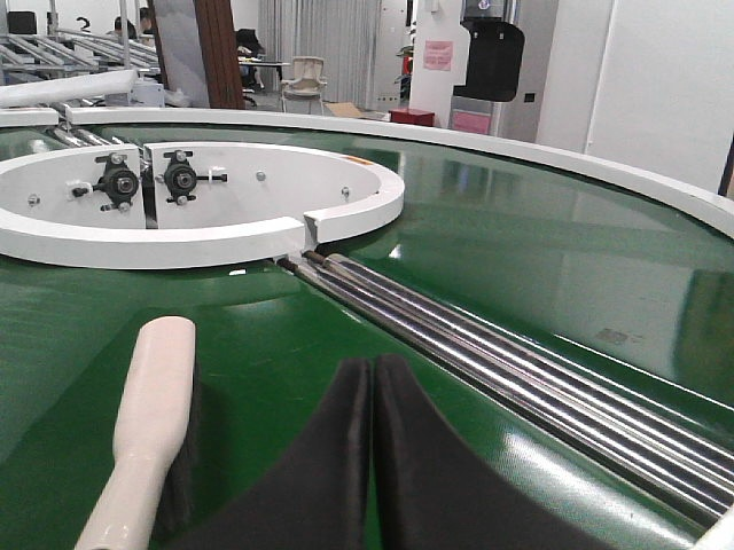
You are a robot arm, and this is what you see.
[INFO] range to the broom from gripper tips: 213 mm
